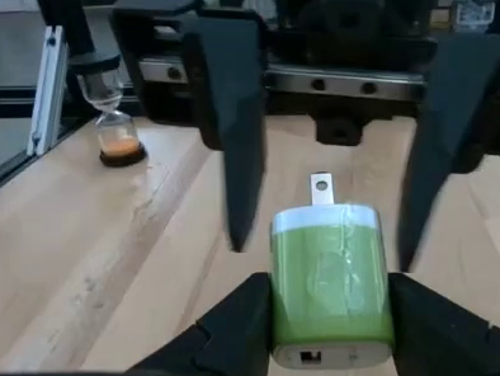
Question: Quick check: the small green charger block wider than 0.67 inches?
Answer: Yes.

